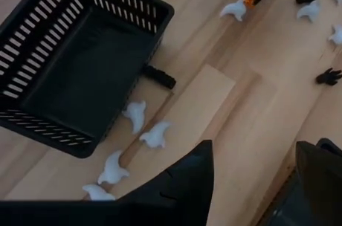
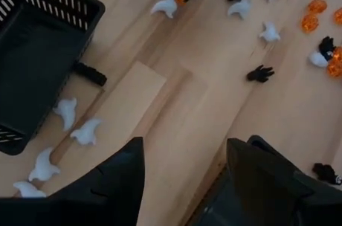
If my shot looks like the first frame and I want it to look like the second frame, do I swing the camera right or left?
right
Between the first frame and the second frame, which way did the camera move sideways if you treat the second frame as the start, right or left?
left
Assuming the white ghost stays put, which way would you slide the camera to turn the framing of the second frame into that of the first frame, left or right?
left
